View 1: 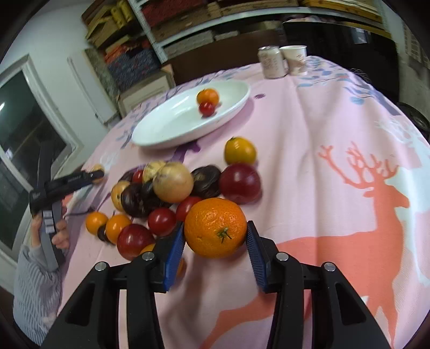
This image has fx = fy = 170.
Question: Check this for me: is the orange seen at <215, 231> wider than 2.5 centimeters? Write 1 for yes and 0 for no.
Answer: 1

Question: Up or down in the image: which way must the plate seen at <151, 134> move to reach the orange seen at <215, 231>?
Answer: down

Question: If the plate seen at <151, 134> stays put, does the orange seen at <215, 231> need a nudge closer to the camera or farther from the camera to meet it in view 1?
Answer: farther

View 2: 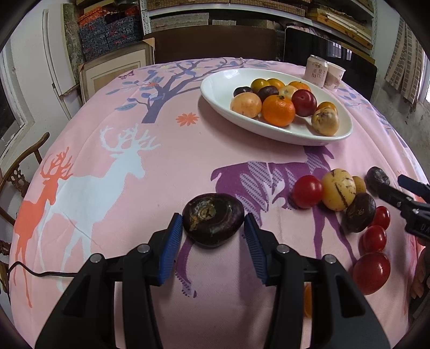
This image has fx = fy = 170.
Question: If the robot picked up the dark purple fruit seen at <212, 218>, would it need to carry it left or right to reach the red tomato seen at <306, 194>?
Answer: right

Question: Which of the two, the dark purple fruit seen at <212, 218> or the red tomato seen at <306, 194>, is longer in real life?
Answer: the dark purple fruit

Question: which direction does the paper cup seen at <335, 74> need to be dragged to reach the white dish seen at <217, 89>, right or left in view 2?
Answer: left

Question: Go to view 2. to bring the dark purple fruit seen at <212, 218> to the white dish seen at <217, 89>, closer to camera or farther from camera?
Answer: farther

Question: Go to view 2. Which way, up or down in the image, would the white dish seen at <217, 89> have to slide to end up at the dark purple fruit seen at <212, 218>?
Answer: down

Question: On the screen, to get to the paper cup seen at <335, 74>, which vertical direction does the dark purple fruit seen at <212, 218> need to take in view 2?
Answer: up

